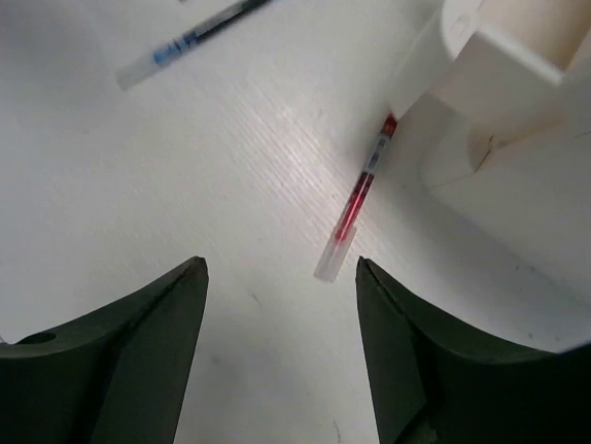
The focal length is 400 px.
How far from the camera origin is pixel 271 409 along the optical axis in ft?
0.940

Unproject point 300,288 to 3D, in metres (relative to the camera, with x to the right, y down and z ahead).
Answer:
(0.003, 0.049, 0.293)

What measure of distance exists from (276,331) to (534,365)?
25.9cm

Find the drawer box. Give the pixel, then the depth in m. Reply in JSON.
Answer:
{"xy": [545, 175], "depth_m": 0.197}

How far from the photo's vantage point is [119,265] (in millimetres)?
288

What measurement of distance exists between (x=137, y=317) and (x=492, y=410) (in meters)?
0.072

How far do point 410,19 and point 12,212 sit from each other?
32.9 cm

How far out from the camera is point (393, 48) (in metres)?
0.308

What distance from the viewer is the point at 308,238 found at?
0.296 meters

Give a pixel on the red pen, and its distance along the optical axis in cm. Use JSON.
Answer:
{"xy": [357, 198], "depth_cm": 29.3}

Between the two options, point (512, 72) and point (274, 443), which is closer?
point (512, 72)

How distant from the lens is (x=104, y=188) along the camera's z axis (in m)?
0.291

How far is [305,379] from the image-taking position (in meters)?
0.289

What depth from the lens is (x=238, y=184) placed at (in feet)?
0.970

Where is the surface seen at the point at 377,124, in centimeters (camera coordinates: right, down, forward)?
(6.2, -7.4, 30.4)

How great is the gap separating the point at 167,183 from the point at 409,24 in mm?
221

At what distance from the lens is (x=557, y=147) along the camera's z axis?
17.4 centimetres

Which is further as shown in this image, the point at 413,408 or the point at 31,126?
the point at 31,126
